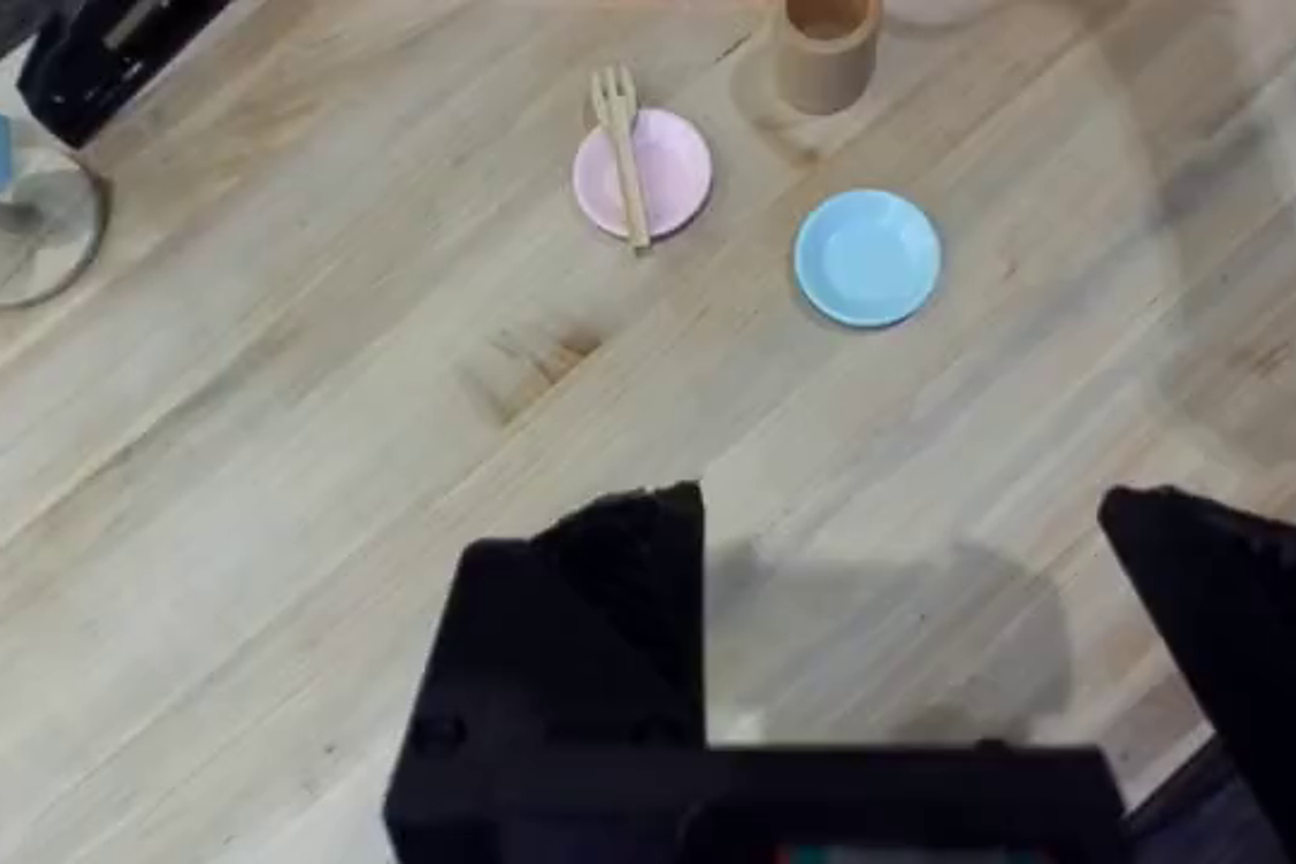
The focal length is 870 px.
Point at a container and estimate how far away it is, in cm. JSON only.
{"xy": [826, 49], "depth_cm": 45.2}
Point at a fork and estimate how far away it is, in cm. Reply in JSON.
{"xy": [625, 157], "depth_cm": 50.1}
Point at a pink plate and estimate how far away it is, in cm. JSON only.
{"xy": [673, 178], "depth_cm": 49.9}
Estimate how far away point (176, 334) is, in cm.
50.8
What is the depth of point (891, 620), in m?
0.449
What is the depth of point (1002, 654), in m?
0.442
